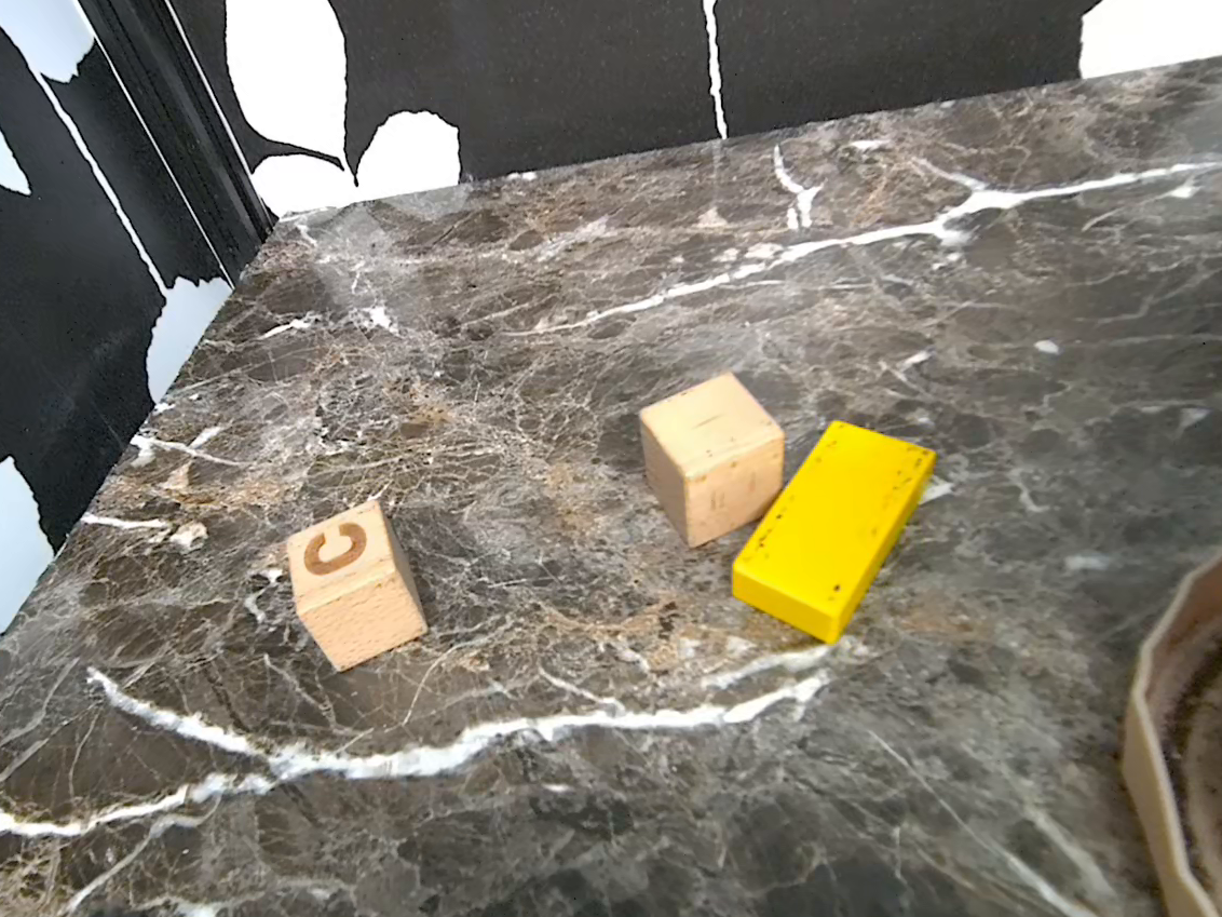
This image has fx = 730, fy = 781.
1. Roughly how long would you say the yellow block is?
~5.8 centimeters
